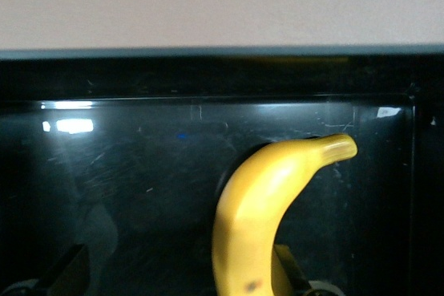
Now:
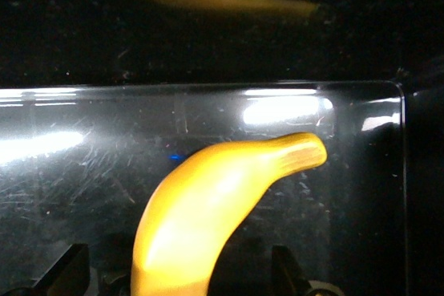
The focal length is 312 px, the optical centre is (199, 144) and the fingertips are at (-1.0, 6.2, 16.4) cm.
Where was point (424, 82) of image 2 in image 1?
[435, 96]
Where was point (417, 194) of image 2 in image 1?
[423, 186]
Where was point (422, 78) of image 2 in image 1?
[434, 93]
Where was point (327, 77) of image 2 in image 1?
[342, 91]
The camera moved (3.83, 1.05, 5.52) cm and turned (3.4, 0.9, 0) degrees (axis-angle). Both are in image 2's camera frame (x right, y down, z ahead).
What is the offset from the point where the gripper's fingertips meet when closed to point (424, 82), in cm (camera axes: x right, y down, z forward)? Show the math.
In image 1: (435, 96)
Lens distortion: small
Corrected for the turn = (435, 96) rotated by (-3.4, -0.9, 0) degrees = (426, 115)
Parallax in y = 115 - 82 = 33 px
Pixels from centre = 115 - 144 = -29 px
Depth = (focal length · move down - pixels from centre · move ahead) / parallax = (312 · 1.05 - (-29) · 5.52) / 33 = (327.6 - (-160.08)) / 33 = 487.68 / 33 = 14.8 cm
Right of the camera = (x - centre x) · depth / focal length = (424 - 199) · 14.8 / 312 = 10.7 cm
Down from the camera = (y - centre y) · depth / focal length = (82 - 144) · 14.8 / 312 = -2.9 cm
Offset = (right, down, depth) - fingertips = (10.7, -2.9, 14.8) - (-1.0, 6.2, 16.4) = (11.7, -9.1, -1.6) cm
Between the fingers? no
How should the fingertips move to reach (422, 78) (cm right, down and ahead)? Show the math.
In image 1: (434, 93)
Lens distortion: small
Corrected for the turn = (434, 93) rotated by (-3.4, -0.9, 0) degrees = (425, 112)
Parallax in y = 112 - 78 = 34 px
Pixels from centre = 112 - 144 = -32 px
Depth = (focal length · move down - pixels from centre · move ahead) / parallax = (312 · 1.05 - (-32) · 5.52) / 34 = (327.6 - (-176.64)) / 34 = 504.24 / 34 = 14.8 cm
Right of the camera ≈ 10.7 cm
Down from the camera ≈ -3.2 cm
Offset = (right, down, depth) - fingertips = (10.7, -3.2, 14.8) - (-1.0, 6.2, 16.4) = (11.7, -9.4, -1.6) cm
Between the fingers? no
